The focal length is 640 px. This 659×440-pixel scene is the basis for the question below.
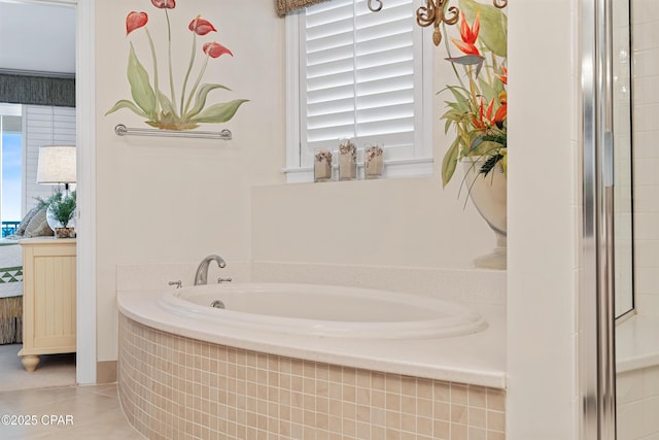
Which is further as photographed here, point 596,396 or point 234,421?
point 234,421

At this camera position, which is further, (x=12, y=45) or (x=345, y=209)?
(x=12, y=45)

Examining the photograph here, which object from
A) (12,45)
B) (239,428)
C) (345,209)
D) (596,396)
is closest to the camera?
(596,396)

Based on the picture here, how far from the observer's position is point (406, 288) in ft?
9.72

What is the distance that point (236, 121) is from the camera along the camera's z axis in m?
3.62

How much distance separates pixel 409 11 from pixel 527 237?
2.07 m

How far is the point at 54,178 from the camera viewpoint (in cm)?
424

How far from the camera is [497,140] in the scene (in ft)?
7.70

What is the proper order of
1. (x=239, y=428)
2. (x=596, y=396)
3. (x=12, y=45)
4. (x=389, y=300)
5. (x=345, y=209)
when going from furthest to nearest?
(x=12, y=45) > (x=345, y=209) > (x=389, y=300) > (x=239, y=428) > (x=596, y=396)

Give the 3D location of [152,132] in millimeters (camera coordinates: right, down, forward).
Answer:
(-942, -467, 3434)

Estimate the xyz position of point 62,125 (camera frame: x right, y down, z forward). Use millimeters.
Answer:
(-2934, -1040, 7070)

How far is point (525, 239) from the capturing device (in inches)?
54.4

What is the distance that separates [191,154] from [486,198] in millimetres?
1766

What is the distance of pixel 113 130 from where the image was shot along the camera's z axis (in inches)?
133

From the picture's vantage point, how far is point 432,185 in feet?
9.39

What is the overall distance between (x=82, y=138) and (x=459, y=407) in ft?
8.45

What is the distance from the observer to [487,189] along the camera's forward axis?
2412 millimetres

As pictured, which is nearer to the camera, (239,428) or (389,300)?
(239,428)

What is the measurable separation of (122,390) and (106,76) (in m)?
1.60

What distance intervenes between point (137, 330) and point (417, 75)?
1.74 meters

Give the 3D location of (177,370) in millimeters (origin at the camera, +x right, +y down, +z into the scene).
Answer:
(-517, 512, 2193)

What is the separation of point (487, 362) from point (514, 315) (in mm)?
197

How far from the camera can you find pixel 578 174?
1323 mm
